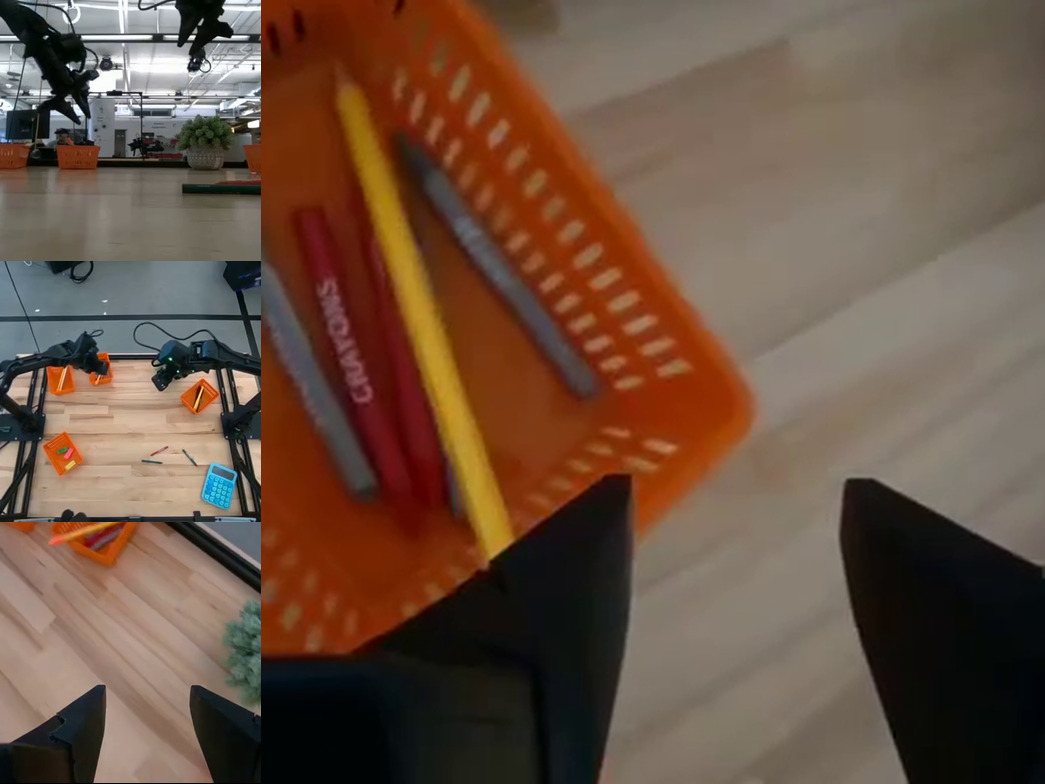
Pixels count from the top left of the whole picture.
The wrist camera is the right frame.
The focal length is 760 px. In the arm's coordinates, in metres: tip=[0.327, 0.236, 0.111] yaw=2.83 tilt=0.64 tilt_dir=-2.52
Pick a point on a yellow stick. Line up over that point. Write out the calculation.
Yellow stick: at (418, 313)
Going straight down, the gripper lands at: (551, 512)
Error right in the image ~ -0.040 m
Error up in the image ~ 0.050 m
Image right, in the arm's axes = (cos(yaw), sin(yaw)) = (cos(2.83), sin(2.83)) = (-0.952, 0.307)
Image up, in the arm's axes = (-sin(yaw), cos(yaw)) = (-0.307, -0.952)
Move = error right * image right + error up * image up = -0.040 * (-0.952, 0.307) + 0.050 * (-0.307, -0.952) = (0.023, -0.060) m
Goal = tip + move = (0.327, 0.236) + (0.023, -0.060) = (0.350, 0.176) m
Distance to move = sqrt(0.023**2 + (-0.060)**2) = 0.064 m
Lined up already (within 0.02 m)? 0.064 >= 0.02, so no
